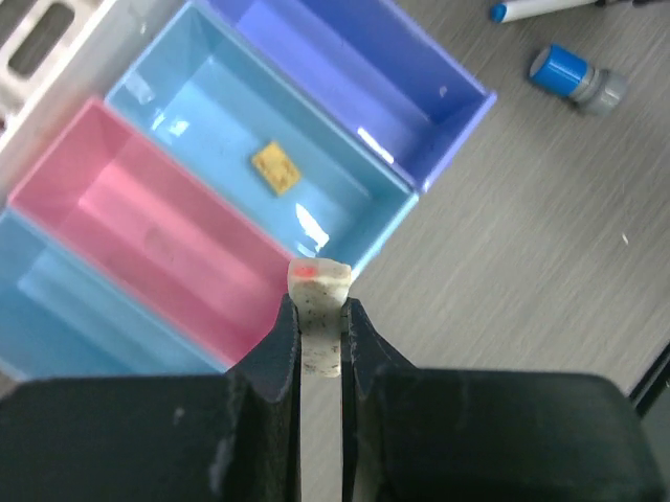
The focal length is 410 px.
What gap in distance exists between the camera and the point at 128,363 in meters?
0.30

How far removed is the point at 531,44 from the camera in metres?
0.32

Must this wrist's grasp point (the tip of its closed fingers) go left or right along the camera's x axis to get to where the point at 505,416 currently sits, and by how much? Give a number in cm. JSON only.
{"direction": "right", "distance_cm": 1.7}

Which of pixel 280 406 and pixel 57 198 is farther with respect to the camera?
pixel 57 198

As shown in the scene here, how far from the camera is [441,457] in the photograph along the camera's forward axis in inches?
1.30

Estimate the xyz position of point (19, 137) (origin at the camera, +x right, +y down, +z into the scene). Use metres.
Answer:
(-0.158, -0.058, 0.203)

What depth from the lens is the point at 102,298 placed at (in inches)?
11.41

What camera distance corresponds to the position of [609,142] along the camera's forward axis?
339mm

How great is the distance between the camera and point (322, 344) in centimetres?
14.5

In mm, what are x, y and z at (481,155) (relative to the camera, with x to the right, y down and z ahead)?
(115, -78, 324)

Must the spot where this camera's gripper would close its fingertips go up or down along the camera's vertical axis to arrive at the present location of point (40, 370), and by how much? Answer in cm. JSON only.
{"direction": "down", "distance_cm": 5.5}

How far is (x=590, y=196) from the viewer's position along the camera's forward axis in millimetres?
340

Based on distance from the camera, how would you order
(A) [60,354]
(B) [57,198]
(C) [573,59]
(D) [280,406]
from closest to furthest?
(D) [280,406], (B) [57,198], (A) [60,354], (C) [573,59]

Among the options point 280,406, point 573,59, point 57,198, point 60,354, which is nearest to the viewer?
point 280,406

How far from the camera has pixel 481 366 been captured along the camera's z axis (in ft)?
1.11

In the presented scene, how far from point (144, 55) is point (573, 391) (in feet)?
0.81

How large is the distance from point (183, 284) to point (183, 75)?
0.473 feet

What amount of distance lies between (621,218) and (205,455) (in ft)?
1.32

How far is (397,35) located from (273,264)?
0.544 ft

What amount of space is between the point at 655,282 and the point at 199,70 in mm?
412

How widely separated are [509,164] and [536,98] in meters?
0.06

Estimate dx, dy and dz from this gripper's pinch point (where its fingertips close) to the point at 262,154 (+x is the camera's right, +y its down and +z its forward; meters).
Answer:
(-0.048, -0.087, 0.135)

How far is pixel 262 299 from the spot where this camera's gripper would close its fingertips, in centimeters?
16.6

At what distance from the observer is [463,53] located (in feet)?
1.03

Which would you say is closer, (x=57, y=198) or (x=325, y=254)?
(x=57, y=198)

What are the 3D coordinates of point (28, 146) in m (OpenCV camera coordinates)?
(-0.161, -0.056, 0.213)
